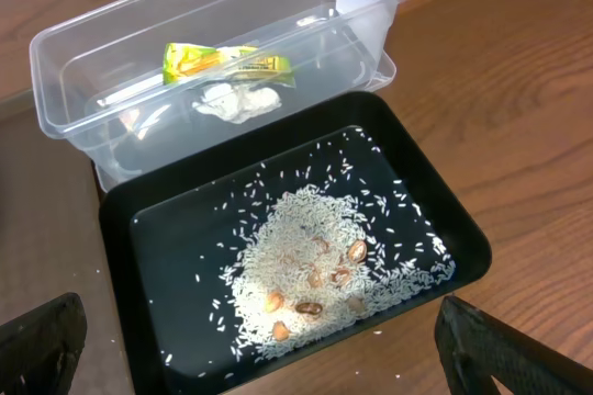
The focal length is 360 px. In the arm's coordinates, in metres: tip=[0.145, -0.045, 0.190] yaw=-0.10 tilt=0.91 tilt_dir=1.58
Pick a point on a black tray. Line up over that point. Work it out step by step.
Black tray: at (165, 218)
Where the gripper would land: (291, 359)
Error right in the image ≈ -0.112 m
Error up in the image ≈ 0.119 m
Image right, in the arm's axes = (cos(yaw), sin(yaw)) = (cos(-0.10), sin(-0.10)) = (0.995, -0.100)
Image up, in the arm's axes = (-sin(yaw), cos(yaw)) = (0.100, 0.995)
Move = error right × image right + error up × image up = -0.112 × (0.995, -0.100) + 0.119 × (0.100, 0.995) = (-0.100, 0.130) m
New position = tip + move = (0.145, -0.045) + (-0.100, 0.130) = (0.045, 0.085) m
Length of the move = √((-0.100)² + 0.130²) = 0.164 m
Lined up already (within 0.02 m)? 0.164 ≥ 0.02, so no
